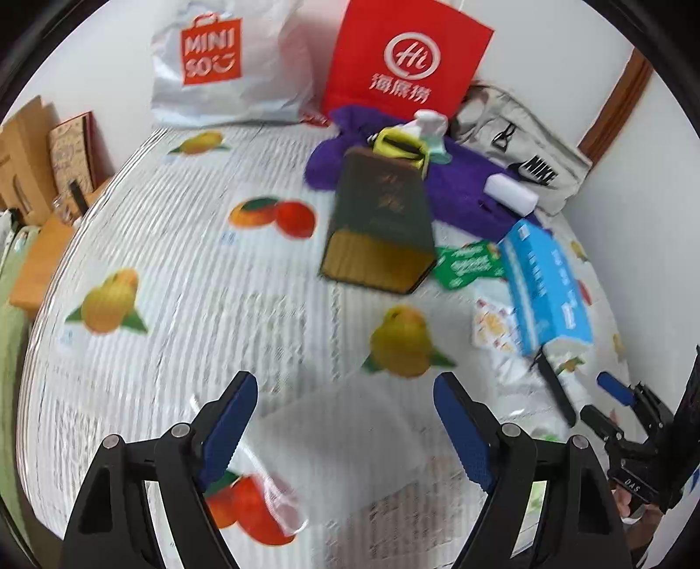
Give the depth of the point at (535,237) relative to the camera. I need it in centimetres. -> Roughly 25.0 cm from the viewpoint.
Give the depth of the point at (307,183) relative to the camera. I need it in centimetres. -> Roughly 26.5 cm from the viewpoint.
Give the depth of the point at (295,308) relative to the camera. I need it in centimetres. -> Roughly 19.9 cm from the viewpoint.
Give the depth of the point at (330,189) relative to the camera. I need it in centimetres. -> Roughly 27.2 cm from the viewpoint.
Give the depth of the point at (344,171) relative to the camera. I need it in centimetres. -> Roughly 20.4 cm from the viewpoint.
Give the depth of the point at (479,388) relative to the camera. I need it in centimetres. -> Roughly 20.2 cm from the viewpoint.
